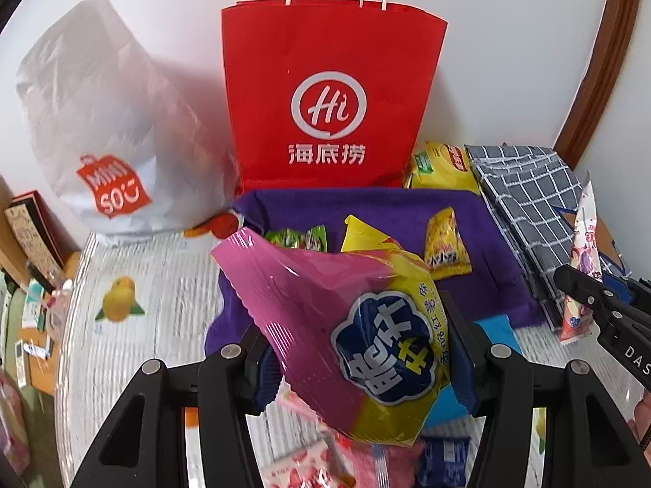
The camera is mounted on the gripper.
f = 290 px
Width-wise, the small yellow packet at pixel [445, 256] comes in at 4.9 cm.
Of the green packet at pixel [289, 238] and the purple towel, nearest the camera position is the green packet.
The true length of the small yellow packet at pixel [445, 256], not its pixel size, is 8.1 cm.
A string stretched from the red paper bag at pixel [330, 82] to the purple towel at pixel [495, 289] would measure 31.6 cm.
